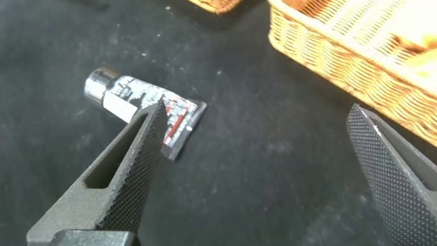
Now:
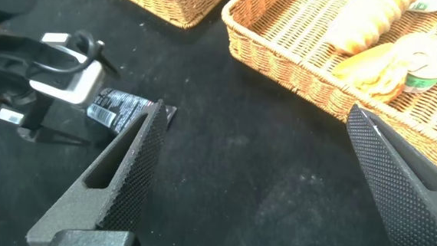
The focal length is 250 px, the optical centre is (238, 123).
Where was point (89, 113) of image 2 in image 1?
[105, 105]
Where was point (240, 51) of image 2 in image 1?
[284, 41]
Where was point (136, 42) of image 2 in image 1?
[162, 27]
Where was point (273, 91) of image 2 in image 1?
[322, 90]
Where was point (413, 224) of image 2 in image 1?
on the gripper
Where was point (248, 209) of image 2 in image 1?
[293, 233]
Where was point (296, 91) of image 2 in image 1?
[352, 91]
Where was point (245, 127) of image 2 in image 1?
[289, 131]
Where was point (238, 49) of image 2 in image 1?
[282, 38]
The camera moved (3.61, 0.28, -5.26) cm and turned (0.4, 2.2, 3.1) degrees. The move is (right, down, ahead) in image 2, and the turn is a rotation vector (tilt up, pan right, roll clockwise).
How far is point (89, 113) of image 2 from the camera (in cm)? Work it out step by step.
Same point in image 1: (105, 105)
Lens distortion: small
With the camera's turn undone = (105, 105) rotated by (-0.4, -2.2, -3.1) degrees = (92, 114)
Shift in x = 92 − 89 = 3 px, too small to triangulate
Depth ≈ 32.5 cm
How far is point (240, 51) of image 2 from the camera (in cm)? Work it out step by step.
Same point in image 1: (284, 41)
Lens distortion: small
With the camera's turn undone = (284, 41) rotated by (-0.4, -2.2, -3.1) degrees = (270, 41)
Shift in x = 270 − 240 = 30 px
Pixels from centre = 270 − 238 = 32 px
Depth = (focal length × move right − pixels from centre × move ahead) / shift = (250 × 3.61 − 32 × (-5.26)) / 30 = (902.5 − (-168.32)) / 30 = 1070.82 / 30 = 35.7 cm
